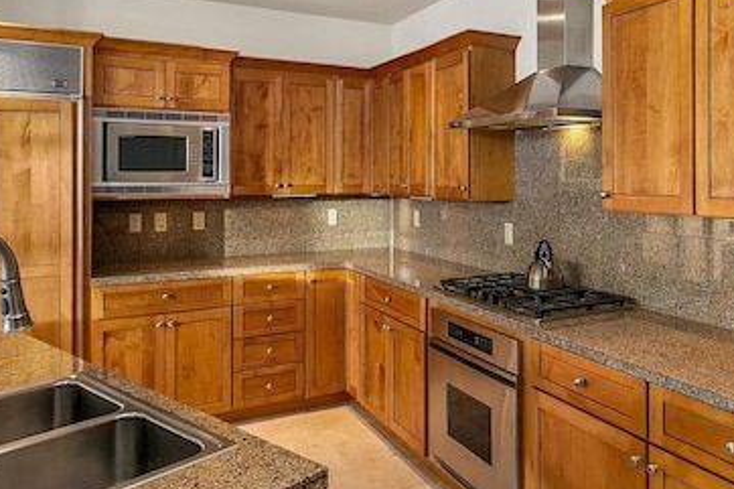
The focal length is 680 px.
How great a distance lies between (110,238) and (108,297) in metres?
0.65

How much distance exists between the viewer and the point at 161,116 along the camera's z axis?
13.5 ft

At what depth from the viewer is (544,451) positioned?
237cm

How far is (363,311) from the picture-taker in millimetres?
4153

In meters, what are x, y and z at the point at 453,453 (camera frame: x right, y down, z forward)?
(0.40, 0.94, 3.05)

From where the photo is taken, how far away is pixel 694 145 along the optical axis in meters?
2.04

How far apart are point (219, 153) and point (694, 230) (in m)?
2.84

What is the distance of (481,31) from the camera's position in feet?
11.8

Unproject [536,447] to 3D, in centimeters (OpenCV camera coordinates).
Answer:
(62, 74, 242)

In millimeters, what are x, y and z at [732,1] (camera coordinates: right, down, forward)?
(1088, -726, 1890)

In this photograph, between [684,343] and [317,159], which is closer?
[684,343]

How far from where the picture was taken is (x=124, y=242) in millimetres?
4458

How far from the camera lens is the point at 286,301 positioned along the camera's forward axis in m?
4.31

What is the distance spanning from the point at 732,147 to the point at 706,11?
1.45 ft

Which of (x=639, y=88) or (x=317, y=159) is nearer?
(x=639, y=88)

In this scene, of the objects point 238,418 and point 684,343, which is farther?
point 238,418

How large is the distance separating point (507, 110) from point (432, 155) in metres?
1.00

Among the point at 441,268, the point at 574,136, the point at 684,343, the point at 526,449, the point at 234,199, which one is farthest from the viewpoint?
the point at 234,199

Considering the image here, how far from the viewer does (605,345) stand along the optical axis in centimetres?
208

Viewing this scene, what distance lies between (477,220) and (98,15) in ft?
8.26

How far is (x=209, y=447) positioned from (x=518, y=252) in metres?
2.45

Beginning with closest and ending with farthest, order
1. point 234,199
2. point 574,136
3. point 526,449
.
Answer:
point 526,449, point 574,136, point 234,199

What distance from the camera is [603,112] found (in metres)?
2.48
